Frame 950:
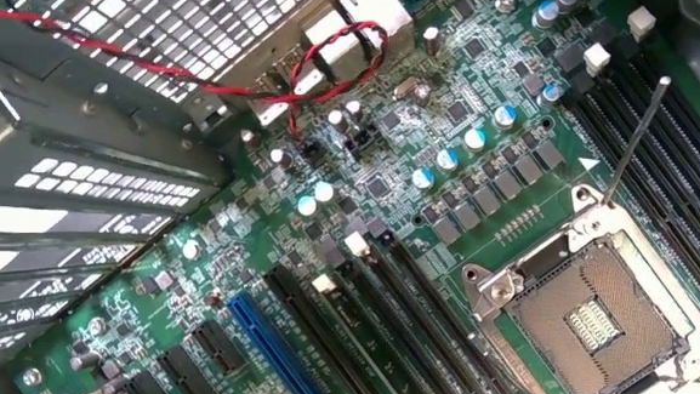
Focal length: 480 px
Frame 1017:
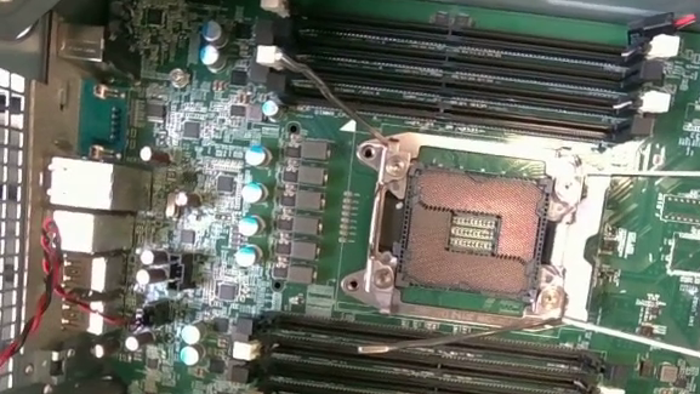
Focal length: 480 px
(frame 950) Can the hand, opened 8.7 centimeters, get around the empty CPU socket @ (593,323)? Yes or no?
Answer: Yes.
